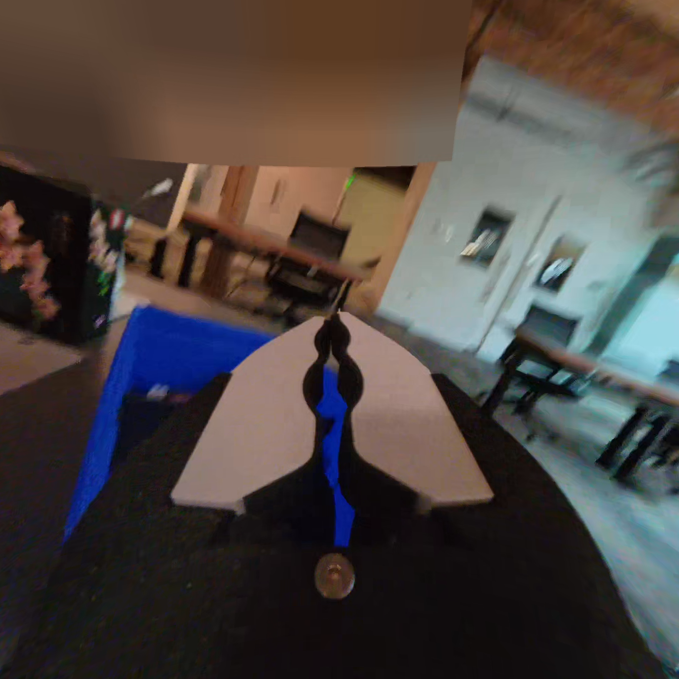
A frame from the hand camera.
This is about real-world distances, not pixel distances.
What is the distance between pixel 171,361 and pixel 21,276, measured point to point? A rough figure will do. Looks like 0.2 meters.
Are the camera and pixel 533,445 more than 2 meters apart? Yes
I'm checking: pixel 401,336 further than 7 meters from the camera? No
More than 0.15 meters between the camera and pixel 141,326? Yes
